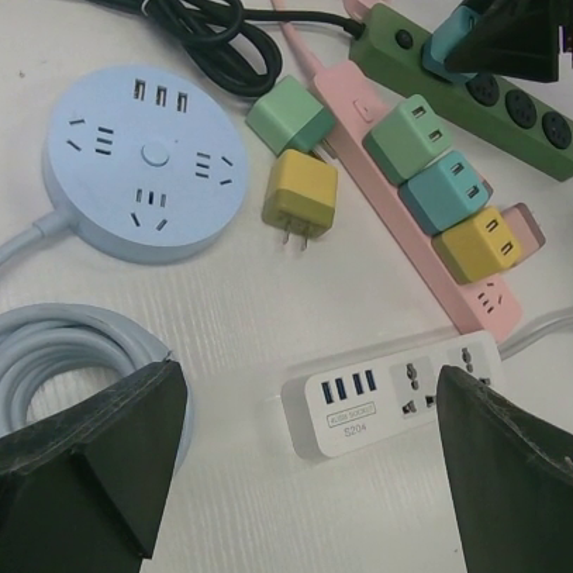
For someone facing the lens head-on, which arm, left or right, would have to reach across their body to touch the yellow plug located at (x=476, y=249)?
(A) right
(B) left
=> (A) right
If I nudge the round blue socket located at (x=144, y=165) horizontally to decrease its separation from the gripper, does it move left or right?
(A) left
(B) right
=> (B) right
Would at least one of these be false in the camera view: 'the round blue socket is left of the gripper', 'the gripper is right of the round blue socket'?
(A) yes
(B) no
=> (B) no
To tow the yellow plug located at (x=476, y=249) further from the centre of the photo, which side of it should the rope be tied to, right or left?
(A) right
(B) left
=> (A) right
